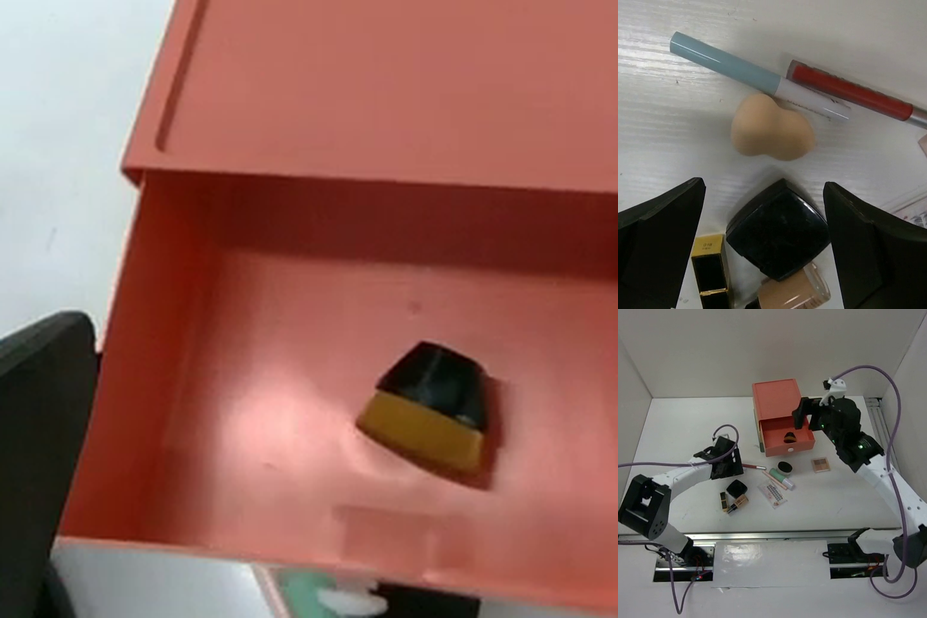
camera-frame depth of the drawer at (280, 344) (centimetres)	35.8
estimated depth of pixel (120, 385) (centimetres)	32.9
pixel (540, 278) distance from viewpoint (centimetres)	33.4
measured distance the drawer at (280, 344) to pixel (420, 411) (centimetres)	6.9
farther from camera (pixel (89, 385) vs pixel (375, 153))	pixel (375, 153)
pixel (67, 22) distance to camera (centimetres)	66.9
